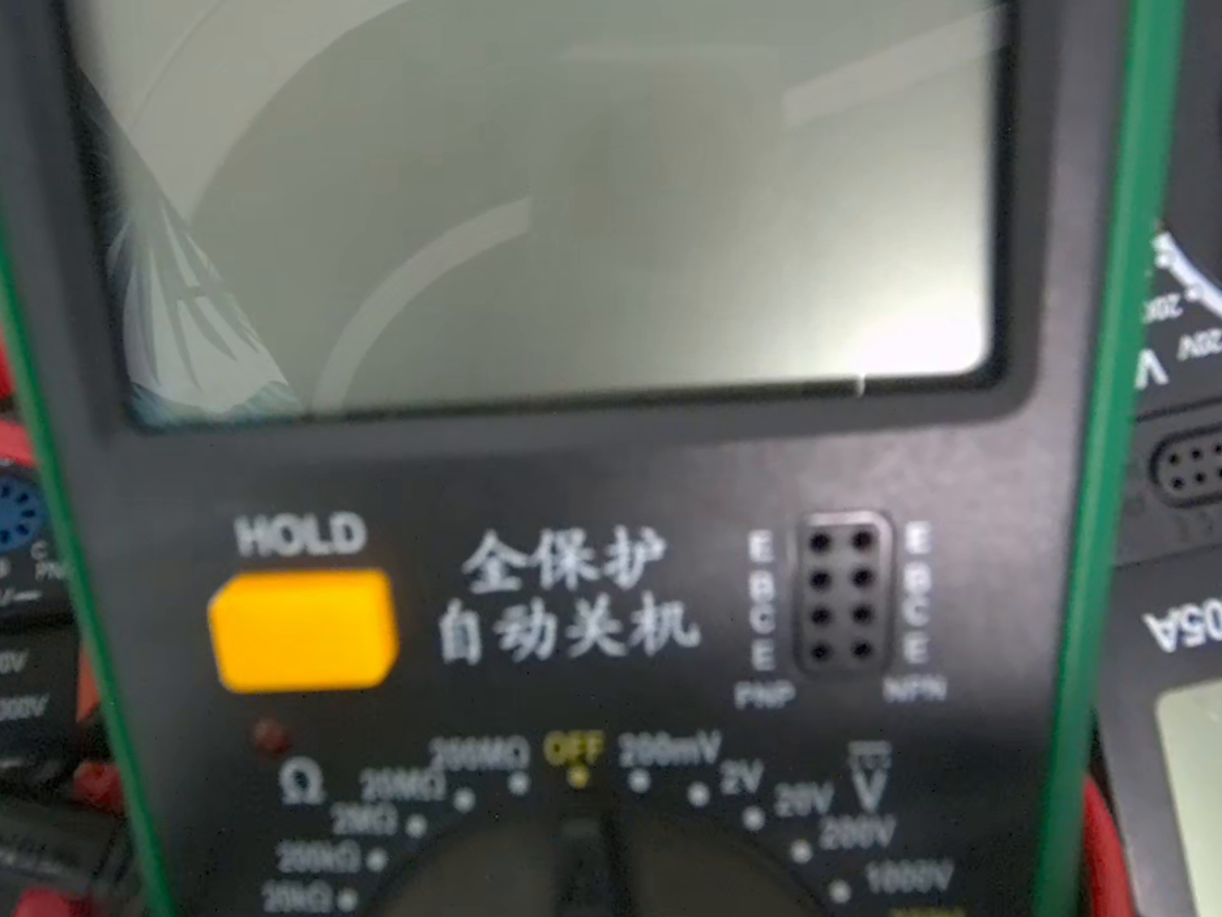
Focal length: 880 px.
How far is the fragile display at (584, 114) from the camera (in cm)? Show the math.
Real size ≈ 5.7 cm
Edge pixels: (106, 147), (998, 86)
Apparent size = √((998 − 106)² + (147 − 86)²) = 894 px
Depth = focal length × real size ÷ apparent size = 880 × 5.7 ÷ 894 = 5.6 cm
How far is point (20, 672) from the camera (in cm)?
10.5
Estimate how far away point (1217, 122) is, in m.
0.09
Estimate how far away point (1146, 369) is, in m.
0.10
